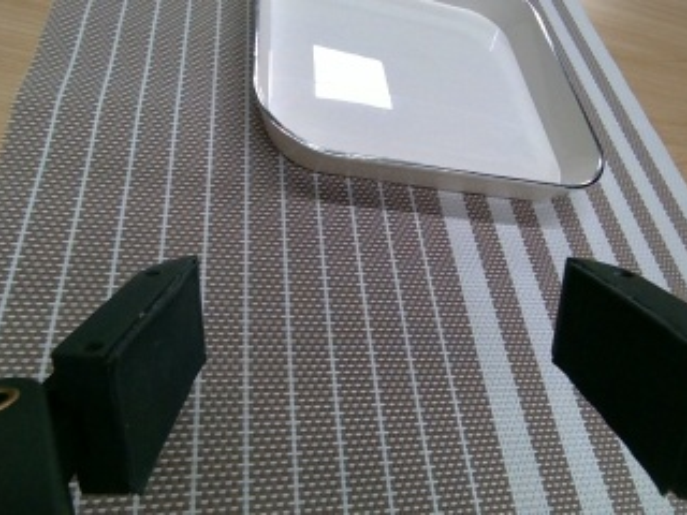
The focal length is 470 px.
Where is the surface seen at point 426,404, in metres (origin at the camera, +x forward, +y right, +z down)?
(0.141, 0.025, 0.044)

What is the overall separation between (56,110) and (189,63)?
54 millimetres

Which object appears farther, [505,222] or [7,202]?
[505,222]

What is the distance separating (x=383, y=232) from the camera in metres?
0.17

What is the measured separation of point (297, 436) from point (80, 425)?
0.231ft

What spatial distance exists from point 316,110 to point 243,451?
0.434ft

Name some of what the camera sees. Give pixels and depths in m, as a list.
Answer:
- striped placemat (335,322): 0.146 m
- white tray (421,86): 0.219 m

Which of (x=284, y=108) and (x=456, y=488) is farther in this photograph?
(x=284, y=108)

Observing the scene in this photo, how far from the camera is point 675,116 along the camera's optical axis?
0.28 metres

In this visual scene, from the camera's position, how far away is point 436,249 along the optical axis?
0.17 meters

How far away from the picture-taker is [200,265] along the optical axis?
0.468ft

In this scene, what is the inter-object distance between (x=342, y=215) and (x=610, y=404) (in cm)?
10.6

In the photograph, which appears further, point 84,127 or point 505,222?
point 505,222

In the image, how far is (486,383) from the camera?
0.492 feet

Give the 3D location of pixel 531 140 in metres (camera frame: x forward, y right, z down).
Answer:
(0.222, 0.089, -0.056)

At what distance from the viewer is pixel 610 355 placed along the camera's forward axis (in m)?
0.08

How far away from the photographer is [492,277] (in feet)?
0.57

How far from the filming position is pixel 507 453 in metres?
0.14
